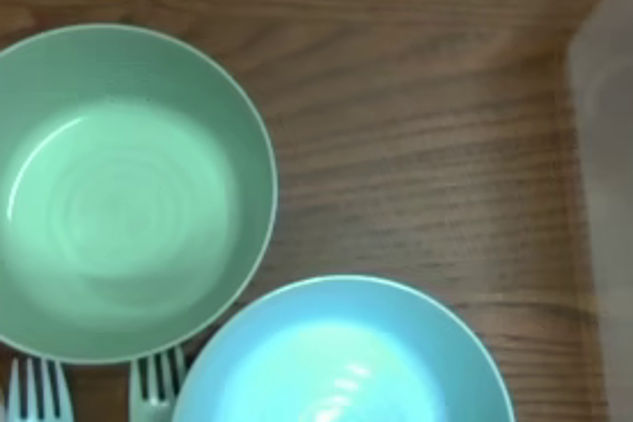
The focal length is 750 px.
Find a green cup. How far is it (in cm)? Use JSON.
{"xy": [99, 189], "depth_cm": 29.9}
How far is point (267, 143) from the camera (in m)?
0.270
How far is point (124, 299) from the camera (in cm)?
29.3
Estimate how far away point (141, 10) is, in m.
0.318
